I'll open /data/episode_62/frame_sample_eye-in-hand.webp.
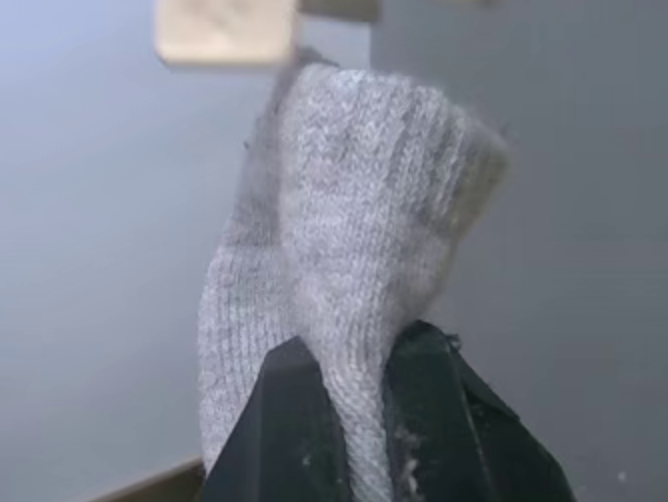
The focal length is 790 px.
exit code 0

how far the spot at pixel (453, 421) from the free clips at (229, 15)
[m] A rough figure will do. 0.08
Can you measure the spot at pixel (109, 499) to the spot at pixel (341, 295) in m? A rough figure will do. 0.97
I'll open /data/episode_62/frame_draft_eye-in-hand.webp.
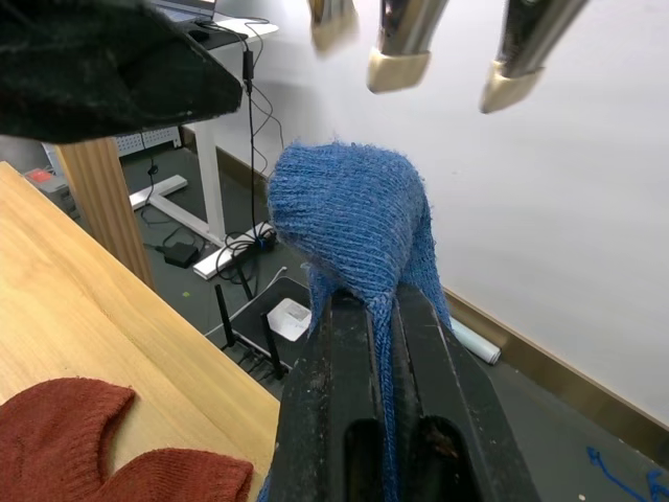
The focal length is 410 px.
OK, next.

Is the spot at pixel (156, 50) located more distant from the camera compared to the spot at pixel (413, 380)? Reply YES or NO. YES
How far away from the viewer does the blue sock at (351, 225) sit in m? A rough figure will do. 0.08
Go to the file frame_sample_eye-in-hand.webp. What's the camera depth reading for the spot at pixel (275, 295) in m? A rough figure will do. 0.11
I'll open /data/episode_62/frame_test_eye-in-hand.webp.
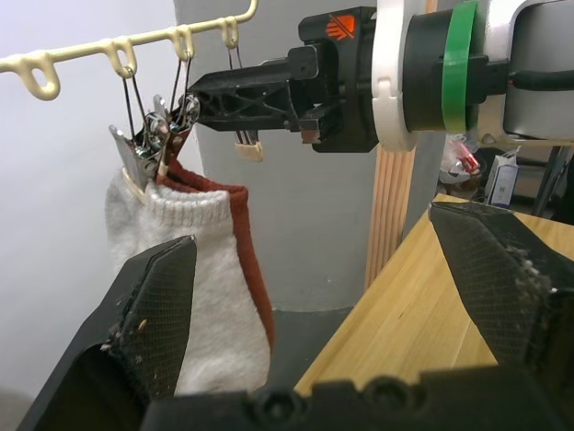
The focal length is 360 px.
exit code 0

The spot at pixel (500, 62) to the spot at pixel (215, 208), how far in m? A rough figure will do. 0.13
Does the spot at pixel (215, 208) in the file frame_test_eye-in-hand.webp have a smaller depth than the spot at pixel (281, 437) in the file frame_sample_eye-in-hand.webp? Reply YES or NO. NO
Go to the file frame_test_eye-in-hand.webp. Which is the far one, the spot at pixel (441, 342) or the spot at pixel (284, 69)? spot at pixel (441, 342)
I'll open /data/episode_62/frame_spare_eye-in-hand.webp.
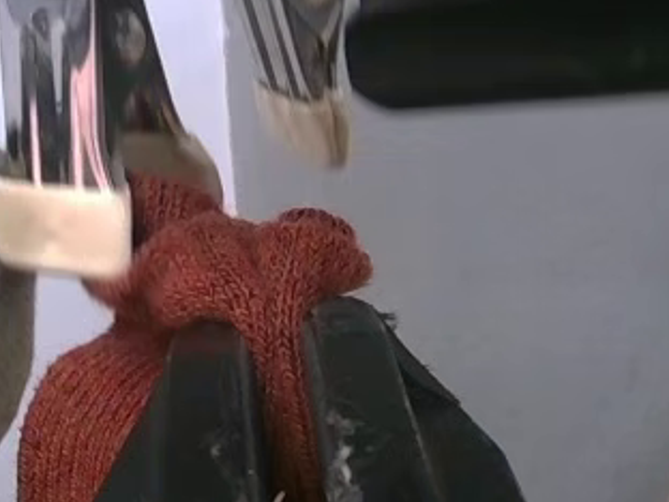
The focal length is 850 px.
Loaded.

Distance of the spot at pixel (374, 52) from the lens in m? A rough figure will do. 0.08
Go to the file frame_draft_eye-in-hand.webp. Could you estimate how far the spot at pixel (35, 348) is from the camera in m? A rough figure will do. 0.26
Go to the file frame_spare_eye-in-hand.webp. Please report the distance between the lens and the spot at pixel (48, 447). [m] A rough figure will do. 0.10
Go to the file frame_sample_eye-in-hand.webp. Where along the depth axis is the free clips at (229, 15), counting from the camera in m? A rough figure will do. 0.12
